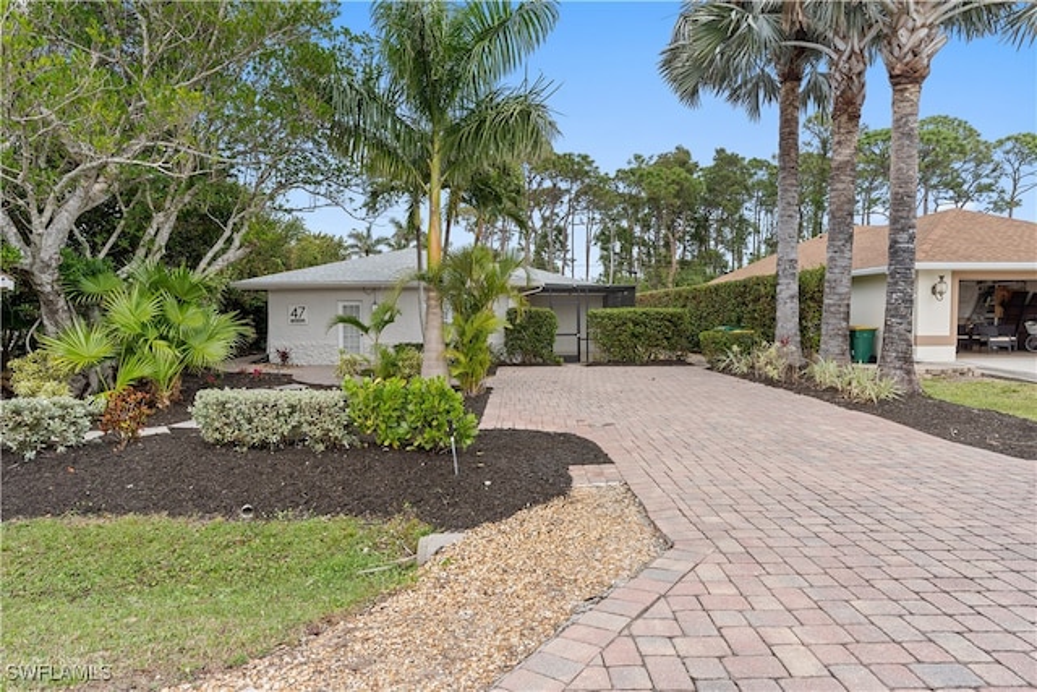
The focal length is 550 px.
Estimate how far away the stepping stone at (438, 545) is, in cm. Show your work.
Edges: (417, 563), (464, 533)
Actual size ≈ 38.5 cm
Size in pixels = sqrt((464 - 417)^2 + (563 - 533)^2) = 56 px
Depth = focal length * actual size / size in pixels = 550 * 38.5 / 56 = 378.1 cm
